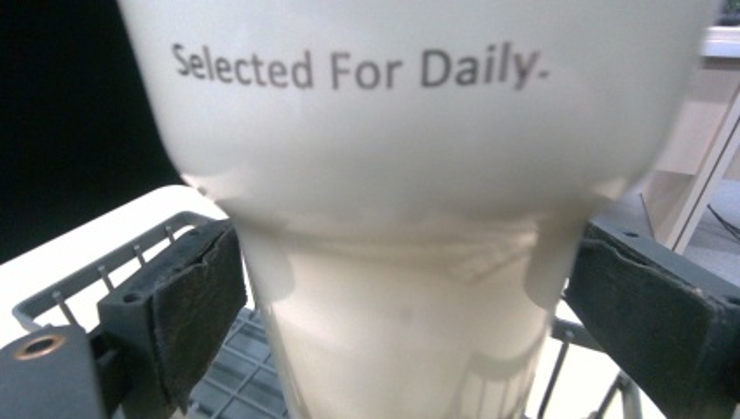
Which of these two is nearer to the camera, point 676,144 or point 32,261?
point 32,261

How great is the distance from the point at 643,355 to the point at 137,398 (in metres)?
0.093

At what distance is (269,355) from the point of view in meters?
0.220

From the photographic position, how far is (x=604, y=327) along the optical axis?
7.9 centimetres

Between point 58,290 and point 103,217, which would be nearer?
point 58,290

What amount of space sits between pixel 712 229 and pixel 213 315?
6.442 feet

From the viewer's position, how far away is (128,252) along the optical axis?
0.197 m

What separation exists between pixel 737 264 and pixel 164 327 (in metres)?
1.809

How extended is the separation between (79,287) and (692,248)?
1781 mm

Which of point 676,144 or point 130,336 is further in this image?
point 676,144

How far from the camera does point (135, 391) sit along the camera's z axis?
6.5 cm

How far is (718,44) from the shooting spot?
100.3 centimetres

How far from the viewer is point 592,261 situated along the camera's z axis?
0.082 metres

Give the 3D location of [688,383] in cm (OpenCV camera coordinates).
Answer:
(5.3, 2.9, 6.3)

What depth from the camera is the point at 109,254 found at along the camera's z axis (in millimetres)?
190

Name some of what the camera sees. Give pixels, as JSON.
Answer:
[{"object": "cup", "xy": [411, 217]}]

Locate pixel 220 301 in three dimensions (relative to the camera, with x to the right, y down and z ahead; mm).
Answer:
(-32, 20, 81)

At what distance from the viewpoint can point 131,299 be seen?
0.063m
